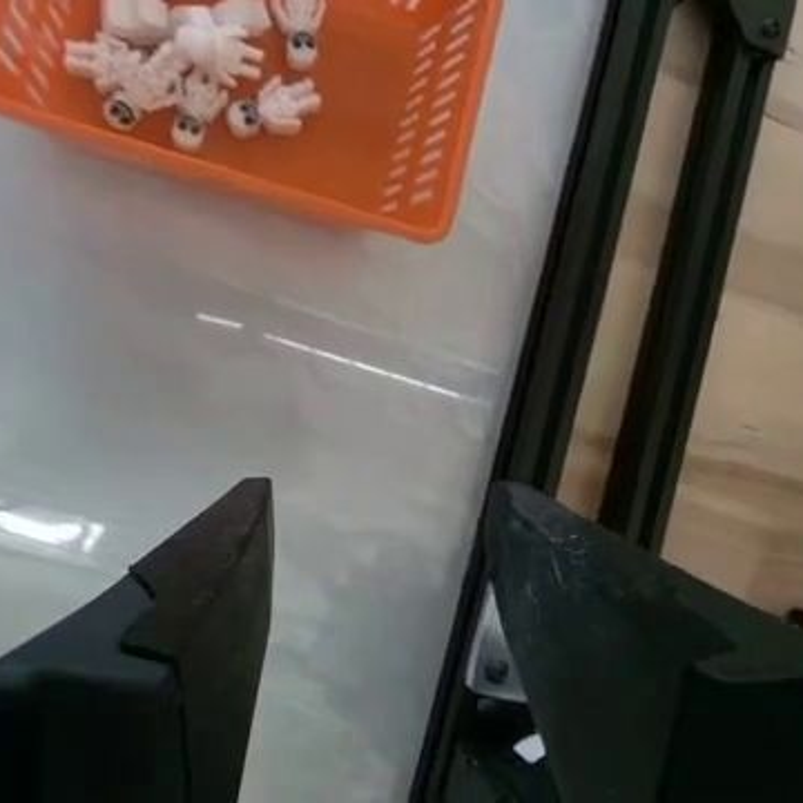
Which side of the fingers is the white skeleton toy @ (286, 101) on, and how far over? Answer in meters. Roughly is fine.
0.03m left.

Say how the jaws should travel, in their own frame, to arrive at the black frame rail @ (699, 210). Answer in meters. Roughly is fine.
0.15m right, 0.02m up and 0.22m forward.

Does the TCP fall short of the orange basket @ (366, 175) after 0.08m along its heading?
Yep.

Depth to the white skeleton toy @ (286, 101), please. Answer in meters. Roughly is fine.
Approx. 0.27m.

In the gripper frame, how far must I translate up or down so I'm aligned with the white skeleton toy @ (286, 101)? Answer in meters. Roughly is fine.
0.06m up.

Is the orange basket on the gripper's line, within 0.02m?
Nope.

